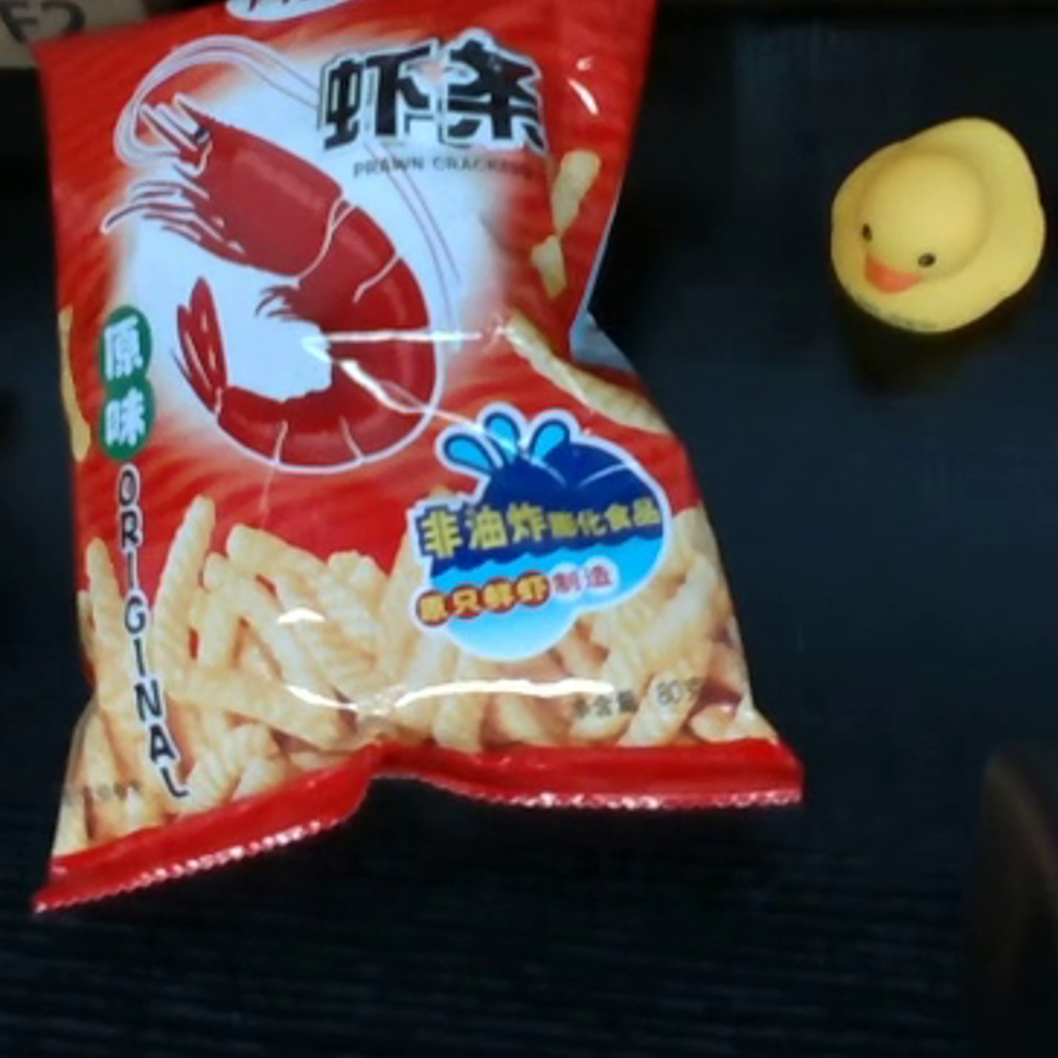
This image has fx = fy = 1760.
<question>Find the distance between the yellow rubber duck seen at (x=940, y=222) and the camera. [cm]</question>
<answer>I'd estimate 39.5 cm.</answer>
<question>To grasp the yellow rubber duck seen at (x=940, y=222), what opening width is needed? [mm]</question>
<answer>The yellow rubber duck seen at (x=940, y=222): about 49 mm.</answer>
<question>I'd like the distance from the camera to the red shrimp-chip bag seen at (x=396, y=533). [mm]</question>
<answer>The depth is 353 mm.</answer>
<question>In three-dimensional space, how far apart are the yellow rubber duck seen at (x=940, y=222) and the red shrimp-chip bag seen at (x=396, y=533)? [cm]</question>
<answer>Roughly 14.4 cm.</answer>
